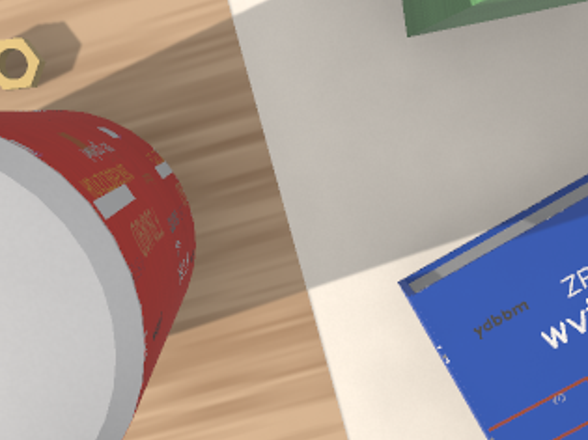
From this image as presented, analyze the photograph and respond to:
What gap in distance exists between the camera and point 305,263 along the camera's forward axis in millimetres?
238

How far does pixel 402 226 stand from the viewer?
0.238m

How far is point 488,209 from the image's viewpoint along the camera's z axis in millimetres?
238

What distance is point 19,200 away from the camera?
123 millimetres

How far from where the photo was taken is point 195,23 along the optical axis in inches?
8.95

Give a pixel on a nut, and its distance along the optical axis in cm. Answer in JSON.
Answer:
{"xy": [0, 56], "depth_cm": 22.2}

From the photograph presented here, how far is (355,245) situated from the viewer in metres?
0.238

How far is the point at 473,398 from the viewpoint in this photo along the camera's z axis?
0.736 feet

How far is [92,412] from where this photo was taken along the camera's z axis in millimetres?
128
